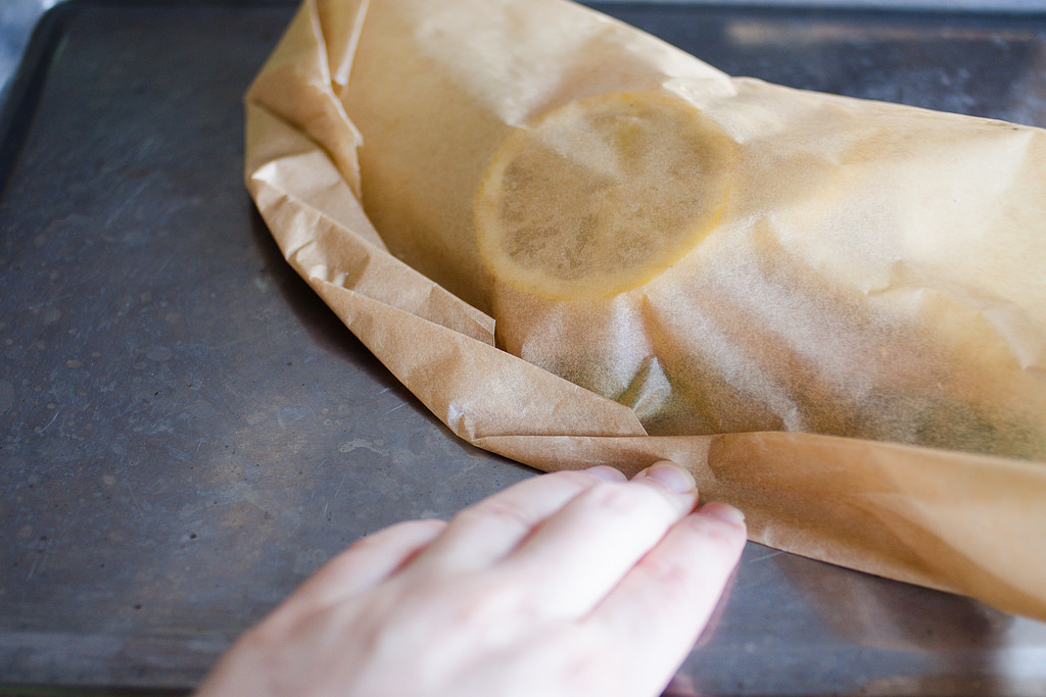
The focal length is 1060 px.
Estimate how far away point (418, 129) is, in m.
0.255
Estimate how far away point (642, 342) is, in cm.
22.0
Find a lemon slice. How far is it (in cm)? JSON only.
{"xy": [601, 195], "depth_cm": 22.9}
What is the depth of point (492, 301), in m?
0.233
